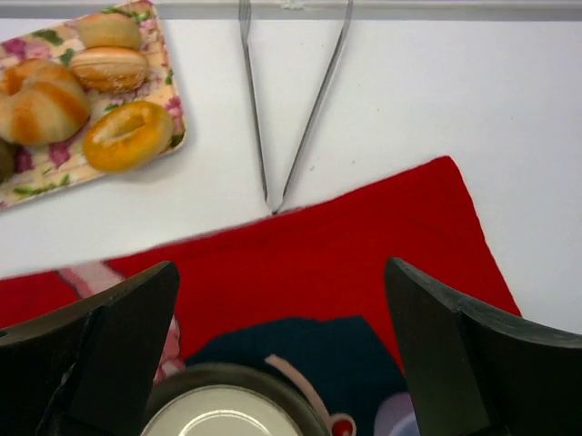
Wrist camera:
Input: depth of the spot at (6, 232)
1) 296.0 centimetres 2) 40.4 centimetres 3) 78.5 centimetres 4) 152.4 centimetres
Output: 2)
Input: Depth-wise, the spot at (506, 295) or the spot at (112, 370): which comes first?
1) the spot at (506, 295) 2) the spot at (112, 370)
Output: 2)
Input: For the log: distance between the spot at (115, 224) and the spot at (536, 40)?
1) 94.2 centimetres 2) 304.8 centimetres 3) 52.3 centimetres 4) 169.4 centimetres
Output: 3)
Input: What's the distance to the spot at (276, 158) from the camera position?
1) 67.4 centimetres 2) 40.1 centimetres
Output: 2)
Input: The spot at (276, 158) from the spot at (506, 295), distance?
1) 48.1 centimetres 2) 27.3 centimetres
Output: 2)
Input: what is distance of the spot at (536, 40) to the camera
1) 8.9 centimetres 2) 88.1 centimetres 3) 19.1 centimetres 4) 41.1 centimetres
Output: 4)
